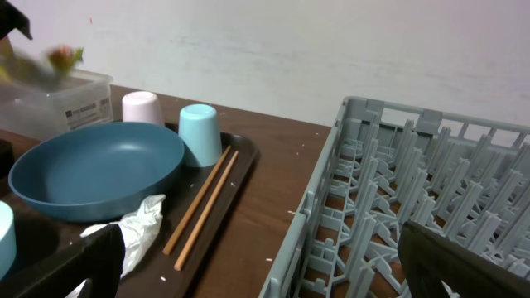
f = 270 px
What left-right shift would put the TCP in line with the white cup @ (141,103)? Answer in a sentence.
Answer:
With respect to the gripper tips, the lateral displacement of the white cup @ (141,103) is 20.2 cm left.
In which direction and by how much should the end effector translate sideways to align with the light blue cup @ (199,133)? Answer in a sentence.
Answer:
I need to move sideways to line up with the light blue cup @ (199,133), and the move is 9.7 cm left.
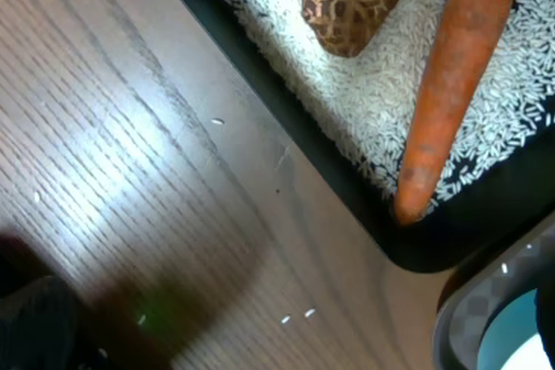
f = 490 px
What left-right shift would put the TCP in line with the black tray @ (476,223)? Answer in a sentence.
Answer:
With respect to the gripper tips, the lateral displacement of the black tray @ (476,223) is 9.1 cm right.
